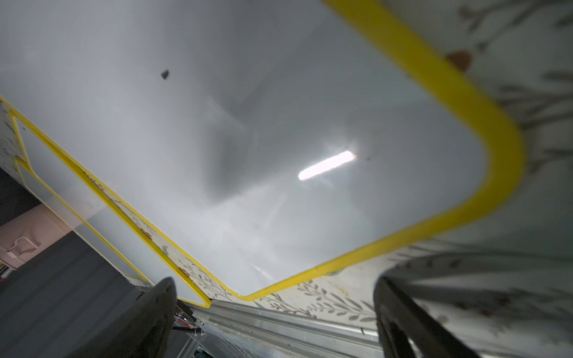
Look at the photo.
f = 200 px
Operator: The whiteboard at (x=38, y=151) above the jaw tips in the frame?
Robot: Yes.
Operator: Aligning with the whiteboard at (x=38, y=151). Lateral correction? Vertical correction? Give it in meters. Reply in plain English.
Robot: Aiming the tool tip at the whiteboard at (x=38, y=151) without moving forward requires 0.292 m left and 0.004 m up.
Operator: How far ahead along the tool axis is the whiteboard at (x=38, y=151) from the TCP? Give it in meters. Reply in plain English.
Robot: The forward distance from the fingertips along the gripper's axis to the whiteboard at (x=38, y=151) is 0.165 m.
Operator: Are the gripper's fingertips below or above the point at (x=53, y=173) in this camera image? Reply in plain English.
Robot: In the camera image, the gripper's fingertips are below the point at (x=53, y=173).
